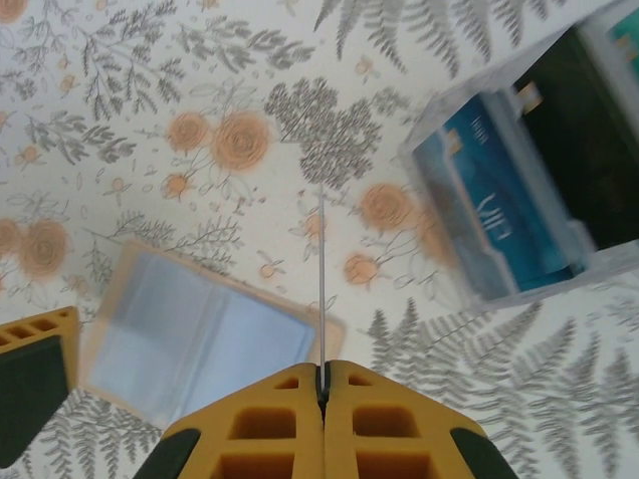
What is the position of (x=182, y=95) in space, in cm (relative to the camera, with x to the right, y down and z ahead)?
(-9.7, -10.2, 28.0)

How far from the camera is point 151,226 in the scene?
0.274 m

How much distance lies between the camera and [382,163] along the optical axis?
237 mm

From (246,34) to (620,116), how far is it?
227mm

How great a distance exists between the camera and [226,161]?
0.265 meters

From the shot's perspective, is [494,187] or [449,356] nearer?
[494,187]

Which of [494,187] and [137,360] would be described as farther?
[137,360]

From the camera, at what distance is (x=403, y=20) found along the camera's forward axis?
245 mm

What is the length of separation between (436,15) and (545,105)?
110 mm

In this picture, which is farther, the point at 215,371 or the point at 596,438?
the point at 215,371

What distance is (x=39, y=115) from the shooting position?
312 mm

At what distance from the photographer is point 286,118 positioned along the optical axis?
0.257 metres

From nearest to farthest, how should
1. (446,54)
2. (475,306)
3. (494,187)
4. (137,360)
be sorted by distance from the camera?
(494,187) → (475,306) → (446,54) → (137,360)

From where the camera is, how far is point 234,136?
26.5cm

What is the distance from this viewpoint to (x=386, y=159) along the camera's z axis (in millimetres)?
237

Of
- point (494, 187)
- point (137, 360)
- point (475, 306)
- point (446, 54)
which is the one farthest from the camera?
point (137, 360)

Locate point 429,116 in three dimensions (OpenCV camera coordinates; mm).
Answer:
(64, -71, 230)

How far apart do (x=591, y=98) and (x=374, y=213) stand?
0.384 feet

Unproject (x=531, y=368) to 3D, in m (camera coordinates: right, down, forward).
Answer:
(0.111, 0.067, 0.204)

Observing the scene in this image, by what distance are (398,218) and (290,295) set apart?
7.9 cm

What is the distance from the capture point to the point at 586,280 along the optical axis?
0.165 m

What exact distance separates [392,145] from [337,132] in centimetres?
3.6

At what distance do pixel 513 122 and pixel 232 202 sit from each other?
0.169 meters
